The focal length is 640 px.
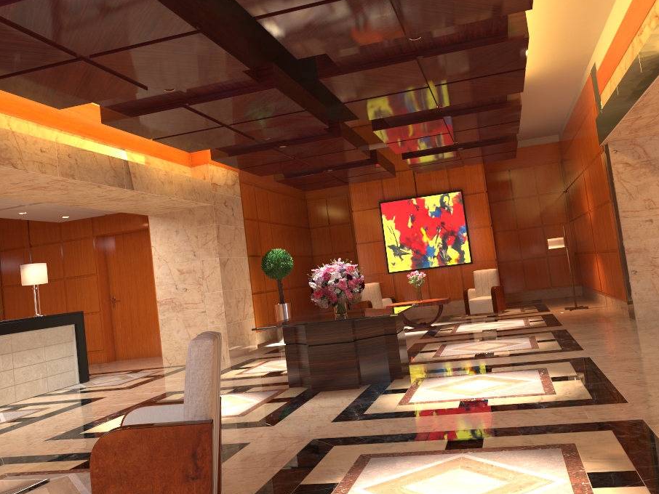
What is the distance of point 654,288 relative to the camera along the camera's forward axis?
9594 mm

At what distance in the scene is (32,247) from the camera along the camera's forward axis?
14.1 meters

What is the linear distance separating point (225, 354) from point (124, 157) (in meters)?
3.90

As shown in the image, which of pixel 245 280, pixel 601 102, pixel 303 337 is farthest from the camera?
pixel 245 280

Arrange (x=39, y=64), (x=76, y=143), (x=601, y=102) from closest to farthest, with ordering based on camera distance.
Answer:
(x=39, y=64) → (x=76, y=143) → (x=601, y=102)

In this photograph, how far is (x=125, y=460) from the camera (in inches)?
119

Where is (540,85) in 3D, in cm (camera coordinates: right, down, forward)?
(380, -292, 1149)

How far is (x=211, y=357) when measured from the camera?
3.17 m

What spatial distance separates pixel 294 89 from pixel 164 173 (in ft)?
10.8

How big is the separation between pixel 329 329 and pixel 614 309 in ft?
22.8

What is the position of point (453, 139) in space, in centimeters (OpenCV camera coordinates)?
(214, -187, 1105)

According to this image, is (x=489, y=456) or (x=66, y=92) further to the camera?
(x=66, y=92)

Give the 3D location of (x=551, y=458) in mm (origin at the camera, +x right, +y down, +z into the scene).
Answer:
(1270, 1210, 3708)

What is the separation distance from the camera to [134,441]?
302cm

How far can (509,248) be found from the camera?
55.1 ft

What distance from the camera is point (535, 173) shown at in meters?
16.7

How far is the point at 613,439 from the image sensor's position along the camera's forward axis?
392cm

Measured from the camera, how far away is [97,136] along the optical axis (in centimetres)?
896

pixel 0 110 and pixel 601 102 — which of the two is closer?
pixel 0 110

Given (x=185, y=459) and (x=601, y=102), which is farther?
(x=601, y=102)

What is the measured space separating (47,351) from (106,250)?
14.6 ft

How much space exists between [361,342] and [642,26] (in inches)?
179

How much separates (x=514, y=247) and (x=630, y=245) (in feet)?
23.2
